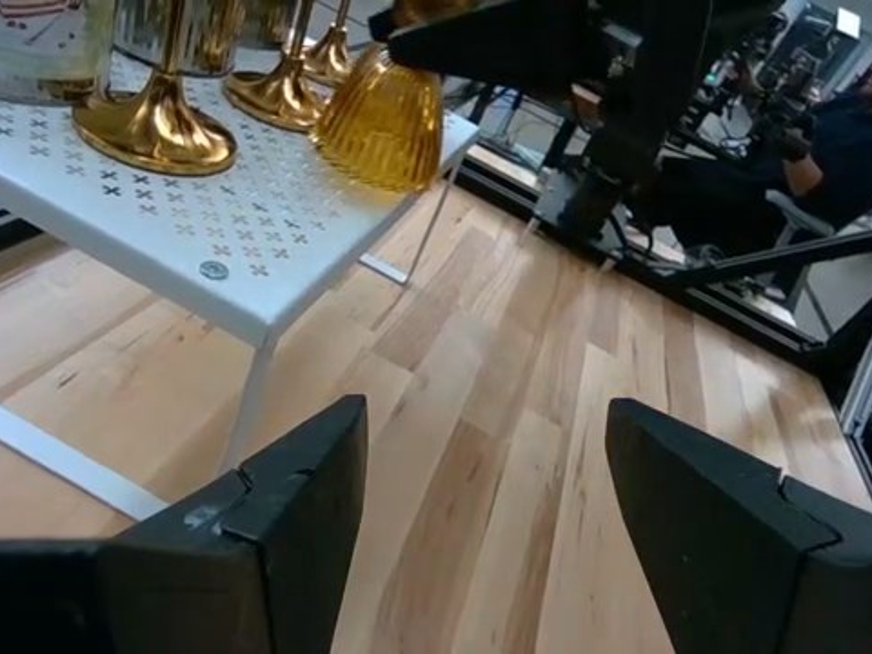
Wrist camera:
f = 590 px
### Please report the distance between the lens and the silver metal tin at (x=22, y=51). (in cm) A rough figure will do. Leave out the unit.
23

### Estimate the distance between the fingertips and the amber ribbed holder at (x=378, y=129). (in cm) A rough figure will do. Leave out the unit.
21

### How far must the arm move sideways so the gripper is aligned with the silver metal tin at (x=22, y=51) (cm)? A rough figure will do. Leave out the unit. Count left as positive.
+18

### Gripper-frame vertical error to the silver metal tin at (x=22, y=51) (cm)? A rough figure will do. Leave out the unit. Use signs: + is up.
+8

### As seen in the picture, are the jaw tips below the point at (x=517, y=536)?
no

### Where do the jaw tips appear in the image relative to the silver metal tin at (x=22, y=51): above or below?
below

